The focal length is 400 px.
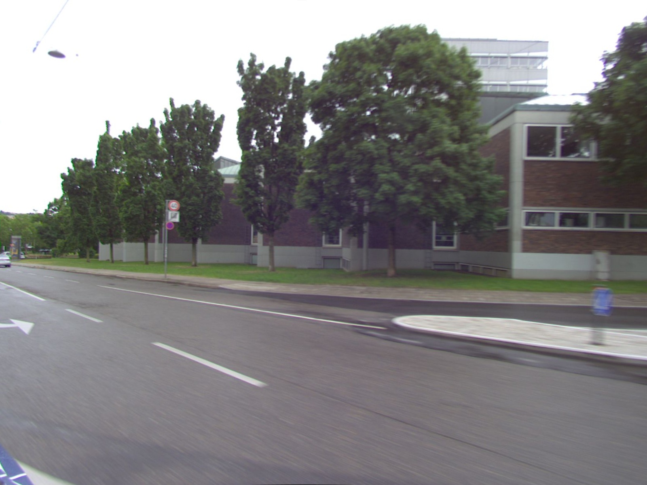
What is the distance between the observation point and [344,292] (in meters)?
16.2

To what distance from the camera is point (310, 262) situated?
3370 centimetres

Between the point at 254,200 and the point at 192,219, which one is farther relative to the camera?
the point at 192,219

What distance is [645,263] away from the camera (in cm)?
2003

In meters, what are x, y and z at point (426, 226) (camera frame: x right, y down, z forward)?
(5.56, -0.82, 22.12)

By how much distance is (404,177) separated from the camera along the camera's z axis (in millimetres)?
17123

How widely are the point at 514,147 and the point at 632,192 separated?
5.93 m

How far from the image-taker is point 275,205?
27.5 meters

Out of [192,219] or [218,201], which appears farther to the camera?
[218,201]

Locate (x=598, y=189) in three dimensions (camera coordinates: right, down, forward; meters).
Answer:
(13.18, -2.48, 20.00)

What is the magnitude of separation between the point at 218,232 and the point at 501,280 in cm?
2921

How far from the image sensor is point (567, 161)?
1995cm

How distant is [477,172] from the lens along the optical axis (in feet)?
61.0

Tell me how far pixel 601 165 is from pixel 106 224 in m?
50.4

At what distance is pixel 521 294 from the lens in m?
14.5

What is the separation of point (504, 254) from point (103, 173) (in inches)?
1738

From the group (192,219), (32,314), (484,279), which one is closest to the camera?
(32,314)

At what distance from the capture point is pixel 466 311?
36.2 feet

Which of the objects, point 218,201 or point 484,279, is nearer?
point 484,279

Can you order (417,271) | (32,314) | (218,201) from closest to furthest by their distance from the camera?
(32,314) → (417,271) → (218,201)

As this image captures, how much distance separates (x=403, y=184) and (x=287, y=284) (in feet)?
23.0

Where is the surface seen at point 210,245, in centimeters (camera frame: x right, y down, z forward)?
(-1156, 26, 4055)

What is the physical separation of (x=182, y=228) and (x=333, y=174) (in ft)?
62.8
